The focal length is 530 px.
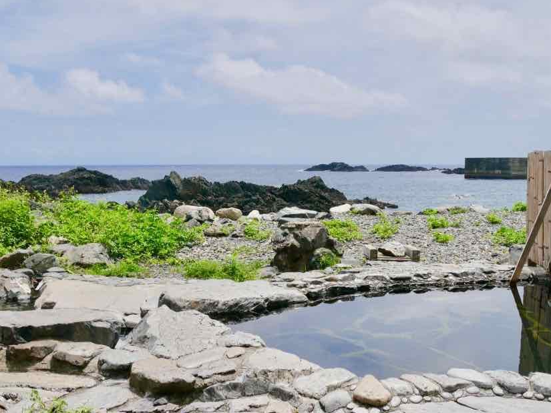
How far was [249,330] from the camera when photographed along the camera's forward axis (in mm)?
6484

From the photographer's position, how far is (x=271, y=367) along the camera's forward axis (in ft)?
15.0

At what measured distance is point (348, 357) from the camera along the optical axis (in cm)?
547

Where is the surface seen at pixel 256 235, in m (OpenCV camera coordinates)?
(-0.49, 0.72, 13.37)

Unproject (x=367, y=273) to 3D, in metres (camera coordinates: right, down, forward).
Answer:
(1.49, 1.09, 8.61)

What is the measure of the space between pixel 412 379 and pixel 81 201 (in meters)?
12.0

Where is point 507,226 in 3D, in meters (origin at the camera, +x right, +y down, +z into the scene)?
(6.55, 0.56, 15.05)

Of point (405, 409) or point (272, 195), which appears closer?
point (405, 409)

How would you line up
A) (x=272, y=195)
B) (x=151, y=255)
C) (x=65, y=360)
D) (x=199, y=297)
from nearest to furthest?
(x=65, y=360) → (x=199, y=297) → (x=151, y=255) → (x=272, y=195)

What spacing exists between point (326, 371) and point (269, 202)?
23.4 meters

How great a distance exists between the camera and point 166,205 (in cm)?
2441

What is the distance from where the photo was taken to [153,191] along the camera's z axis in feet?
93.8

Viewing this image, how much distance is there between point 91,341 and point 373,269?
16.7 feet

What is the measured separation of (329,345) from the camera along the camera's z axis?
231 inches

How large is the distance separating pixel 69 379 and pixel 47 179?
45.7 m

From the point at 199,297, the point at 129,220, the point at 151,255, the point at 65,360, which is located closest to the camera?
the point at 65,360

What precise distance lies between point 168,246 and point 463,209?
1319cm

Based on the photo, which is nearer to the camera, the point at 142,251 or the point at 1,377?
the point at 1,377

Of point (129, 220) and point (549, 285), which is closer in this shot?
point (549, 285)

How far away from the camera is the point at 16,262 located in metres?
9.23

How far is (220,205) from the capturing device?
26.7 meters

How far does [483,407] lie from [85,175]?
46.5m

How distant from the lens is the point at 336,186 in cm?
6403
